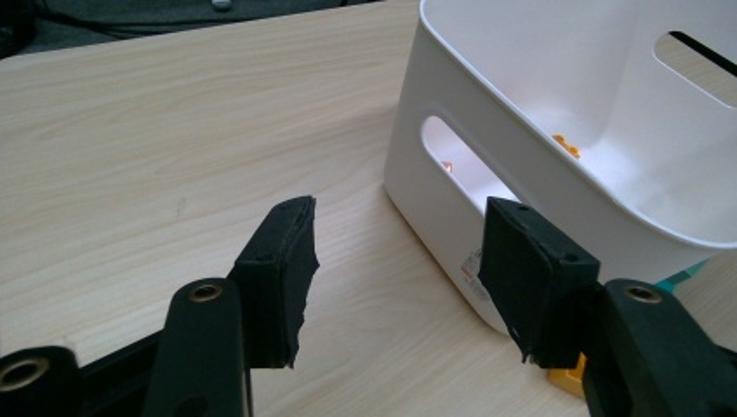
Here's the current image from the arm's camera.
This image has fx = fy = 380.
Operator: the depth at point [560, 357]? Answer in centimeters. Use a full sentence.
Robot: Looking through the camera, point [560, 357] is about 6.9 cm away.
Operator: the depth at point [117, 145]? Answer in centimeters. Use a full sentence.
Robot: Looking through the camera, point [117, 145] is about 29.7 cm away.
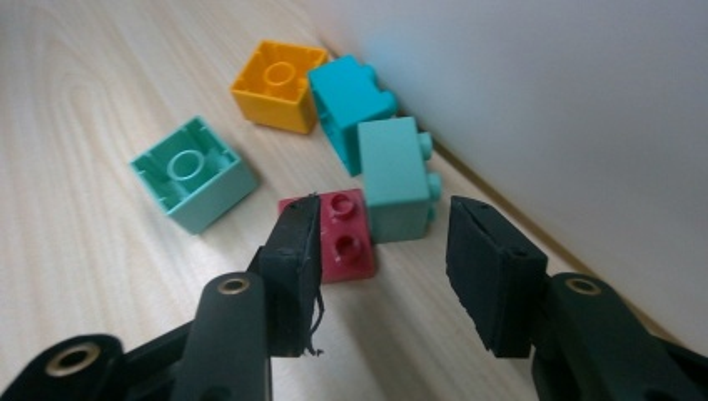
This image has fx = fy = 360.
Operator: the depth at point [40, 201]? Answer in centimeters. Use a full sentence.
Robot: Looking through the camera, point [40, 201] is about 15.9 cm away.
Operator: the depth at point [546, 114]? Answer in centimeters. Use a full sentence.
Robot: Looking through the camera, point [546, 114] is about 8.5 cm away.
